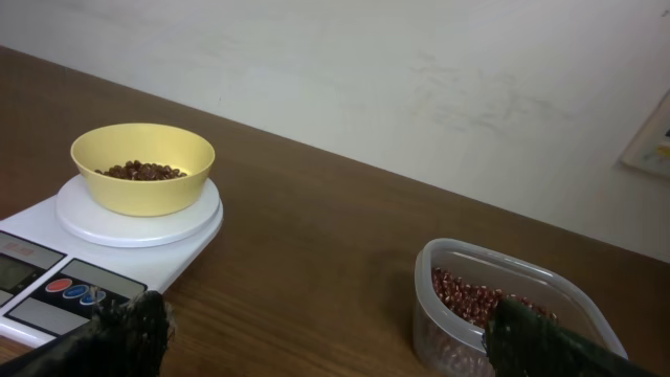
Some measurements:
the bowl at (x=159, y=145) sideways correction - 7.5 inches to the left
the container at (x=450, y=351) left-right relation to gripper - right
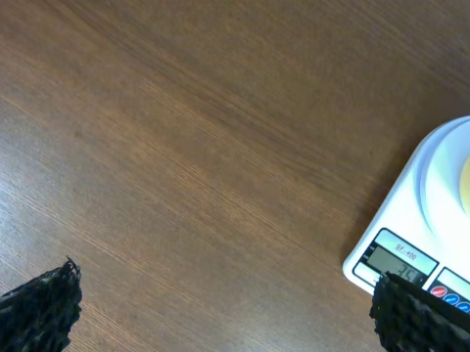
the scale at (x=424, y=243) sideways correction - 7.4 inches to the right
